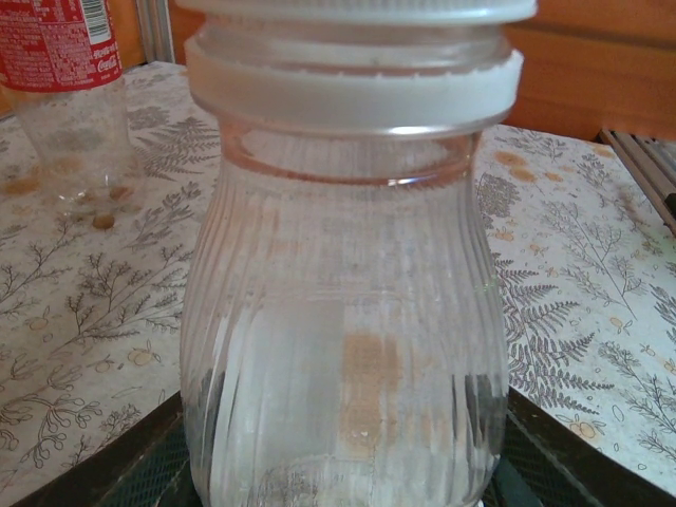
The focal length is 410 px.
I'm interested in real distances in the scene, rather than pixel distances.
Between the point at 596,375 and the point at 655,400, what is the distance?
33 mm

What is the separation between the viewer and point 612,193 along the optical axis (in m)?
0.456

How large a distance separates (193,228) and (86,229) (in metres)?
0.079

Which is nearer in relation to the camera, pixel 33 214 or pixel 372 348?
pixel 372 348

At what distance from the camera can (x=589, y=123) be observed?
0.619 metres

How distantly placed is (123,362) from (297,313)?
19.8 centimetres

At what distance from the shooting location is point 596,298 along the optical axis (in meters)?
0.312

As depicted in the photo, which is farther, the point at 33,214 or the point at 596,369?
the point at 33,214

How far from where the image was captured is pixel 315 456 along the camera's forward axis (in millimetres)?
64

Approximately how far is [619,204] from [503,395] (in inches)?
18.17

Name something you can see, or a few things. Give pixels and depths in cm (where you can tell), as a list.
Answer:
- ribbed bottle (343, 318)
- red-labelled bottle (63, 63): 23.8 cm

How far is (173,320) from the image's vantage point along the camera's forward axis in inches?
9.97

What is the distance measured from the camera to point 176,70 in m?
0.638

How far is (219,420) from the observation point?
6.6cm

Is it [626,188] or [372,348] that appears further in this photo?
[626,188]

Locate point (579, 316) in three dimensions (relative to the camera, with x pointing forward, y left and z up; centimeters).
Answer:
(29.4, -17.3, -4.6)

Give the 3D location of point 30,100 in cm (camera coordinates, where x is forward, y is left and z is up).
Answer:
(24.6, 18.6, 9.1)

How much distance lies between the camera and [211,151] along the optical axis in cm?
43.4
